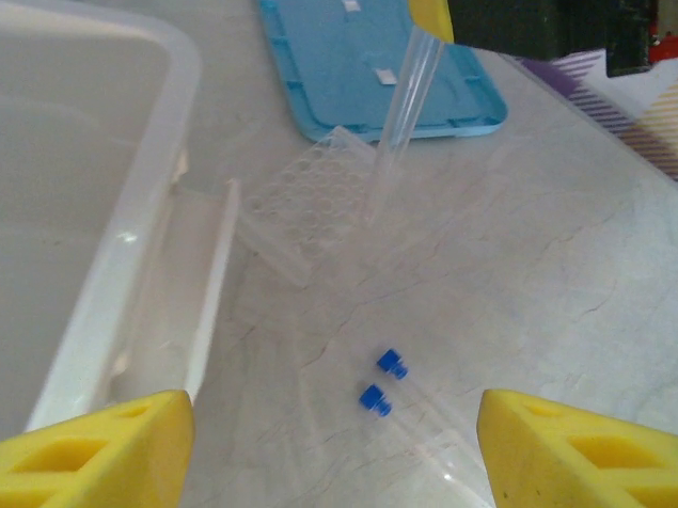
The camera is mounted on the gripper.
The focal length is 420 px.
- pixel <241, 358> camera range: 11.4 inches.
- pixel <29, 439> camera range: 2.7 inches.
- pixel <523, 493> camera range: 2.9 inches.
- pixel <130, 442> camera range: 2.6 inches.
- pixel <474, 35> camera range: 5.2 inches.
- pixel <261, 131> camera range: 15.8 inches.
